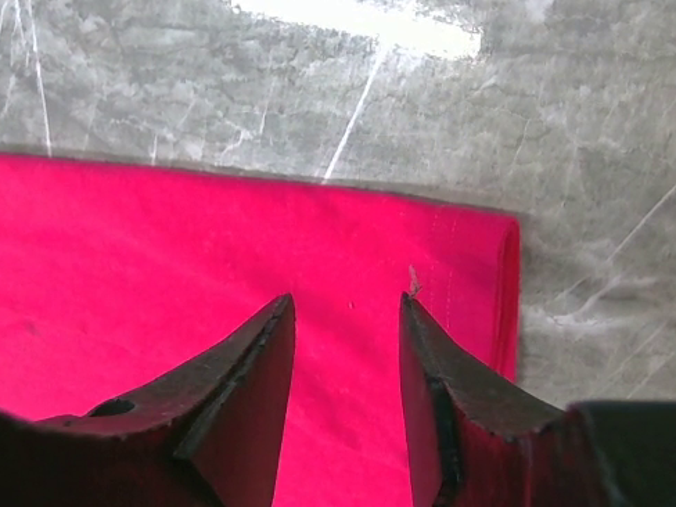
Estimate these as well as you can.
<question>What distance separates the point at (417, 338) from the camera? [m] A rough figure will do.</question>
<answer>0.11</answer>
<question>What's the as-the-crow-flies distance from the point at (668, 220) to the point at (648, 146)? [m] A rough figure will do.</question>
<answer>0.02</answer>
<question>Measure the point at (486, 373) to the point at (263, 294), straight line. [m] A rough figure will do.</question>
<answer>0.14</answer>
<question>In three-dimensional space, how far apart are the point at (612, 240) and the point at (417, 338)? [m] A rough figure will do.</question>
<answer>0.08</answer>
<question>Could you estimate how far the point at (612, 240) is from the camera? [m] A rough figure will do.</question>
<answer>0.16</answer>
<question>the depth at the point at (668, 220)? [m] A rough figure will do.</question>
<answer>0.15</answer>
<question>How far is the point at (432, 54) from me, looking through this camera? [m] A rough figure will do.</question>
<answer>0.16</answer>
